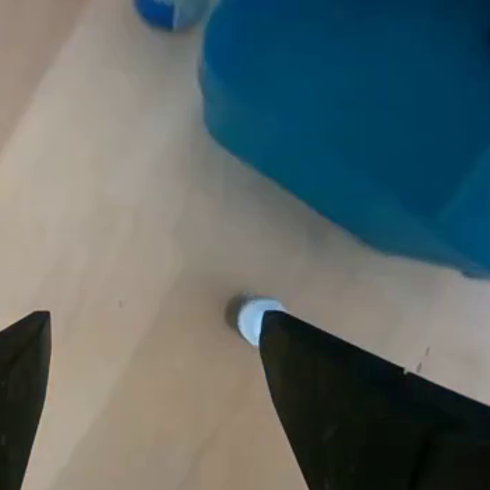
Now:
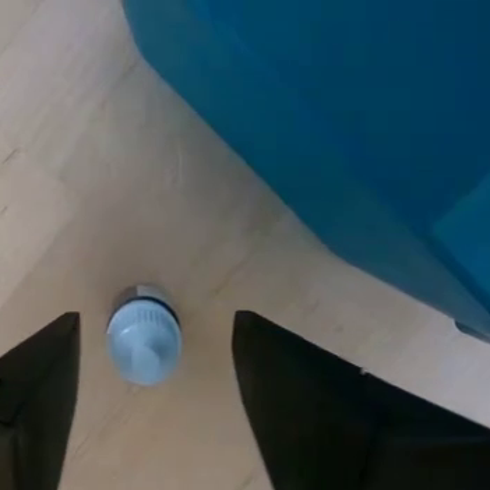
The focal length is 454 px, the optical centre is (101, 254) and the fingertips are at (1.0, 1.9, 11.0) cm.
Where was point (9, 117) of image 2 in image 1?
[134, 195]
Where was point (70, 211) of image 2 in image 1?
[184, 251]
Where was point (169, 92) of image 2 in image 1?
[237, 163]
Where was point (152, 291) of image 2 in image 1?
[254, 292]
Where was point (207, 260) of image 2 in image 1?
[283, 268]
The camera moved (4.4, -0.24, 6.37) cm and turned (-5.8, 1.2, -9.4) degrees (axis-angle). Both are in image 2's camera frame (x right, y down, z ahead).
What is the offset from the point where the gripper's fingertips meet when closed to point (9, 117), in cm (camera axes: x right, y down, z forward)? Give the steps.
In image 1: (134, 195)
Lens distortion: small
With the camera's turn undone = (134, 195) rotated by (5.8, -1.2, 9.4) degrees = (138, 153)
Shift in x = 138 − 9 = 129 px
Pixels from centre = 138 − 101 = 37 px
Depth = (focal length × move right − pixels from centre × move ahead) ÷ shift = (454 × 4.4 − 37 × 6.37) ÷ 129 = (1997.6 − 235.69) ÷ 129 = 1761.91 ÷ 129 = 13.7 cm
Right of the camera = (x − centre x) × depth ÷ focal length = (9 − 101) × 13.7 ÷ 454 = -2.8 cm
Down from the camera = (y − centre y) × depth ÷ focal length = (117 − 254) × 13.7 ÷ 454 = -4.1 cm
From the fingertips = (right, down, depth) − fingertips = (-2.8, -4.1, 13.7) − (1.0, 1.9, 11.0) = (-3.8, -6.0, 2.7) cm
Between the fingers? no
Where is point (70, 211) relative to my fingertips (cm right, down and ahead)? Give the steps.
In image 1: (184, 251)
Lens distortion: small
With the camera's turn undone = (184, 251) rotated by (5.8, -1.2, 9.4) degrees = (178, 218)
Shift in x = 178 − 70 = 108 px
Pixels from centre = 178 − 101 = 77 px
Depth = (focal length × move right − pixels from centre × move ahead) ÷ shift = (454 × 4.4 − 77 × 6.37) ÷ 108 = (1997.6 − 490.49) ÷ 108 = 1507.11 ÷ 108 = 14.0 cm
Right of the camera = (x − centre x) × depth ÷ focal length = (70 − 101) × 14.0 ÷ 454 = -1.0 cm
Down from the camera = (y − centre y) × depth ÷ focal length = (211 − 254) × 14.0 ÷ 454 = -1.3 cm
From the fingertips = (right, down, depth) − fingertips = (-1.0, -1.3, 14.0) − (1.0, 1.9, 11.0) = (-2.0, -3.2, 3.0) cm
Between the fingers? no
